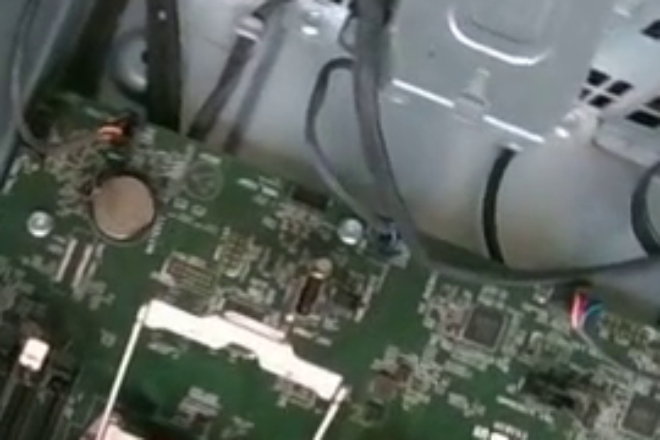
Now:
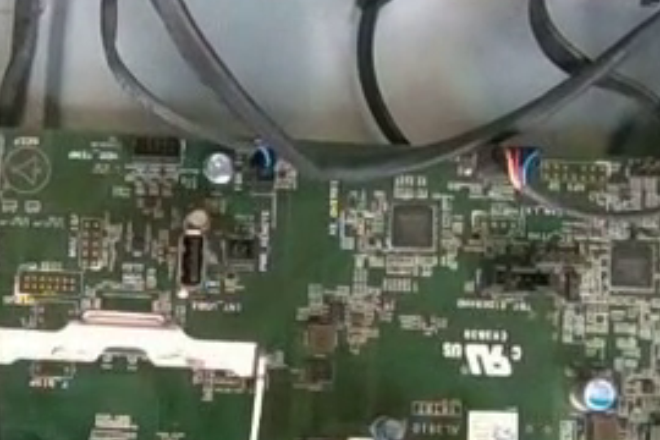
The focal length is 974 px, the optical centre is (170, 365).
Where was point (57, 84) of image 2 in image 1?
[245, 119]
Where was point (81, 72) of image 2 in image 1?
[269, 117]
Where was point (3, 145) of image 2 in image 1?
[191, 155]
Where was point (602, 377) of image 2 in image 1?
out of view
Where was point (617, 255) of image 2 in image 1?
[634, 404]
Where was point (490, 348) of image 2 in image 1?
out of view
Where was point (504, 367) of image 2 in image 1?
out of view
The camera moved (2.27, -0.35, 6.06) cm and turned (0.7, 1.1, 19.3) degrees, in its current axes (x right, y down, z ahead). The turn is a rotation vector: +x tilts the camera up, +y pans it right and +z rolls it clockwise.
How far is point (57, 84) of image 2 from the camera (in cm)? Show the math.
In image 1: (245, 119)
Lens distortion: small
With the camera's turn undone = (245, 119) rotated by (-0.7, -1.1, -19.3) degrees = (143, 124)
Disparity in x = 143 − 57 = 86 px
Pixels from centre = 143 − 170 = -27 px
Depth = (focal length × move right − pixels from centre × move ahead) / disparity = (974 × 2.27 − (-27) × 6.06) / 86 = (2210.98 − (-163.62)) / 86 = 2374.6 / 86 = 27.6 cm
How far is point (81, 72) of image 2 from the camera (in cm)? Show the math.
In image 1: (269, 117)
Lens distortion: small
With the camera's turn undone = (269, 117) rotated by (-0.7, -1.1, -19.3) degrees = (165, 114)
Disparity in x = 165 − 81 = 84 px
Pixels from centre = 165 − 170 = -5 px
Depth = (focal length × move right − pixels from centre × move ahead) / disparity = (974 × 2.27 − (-5) × 6.06) / 84 = (2210.98 − (-30.3)) / 84 = 2241.28 / 84 = 26.7 cm
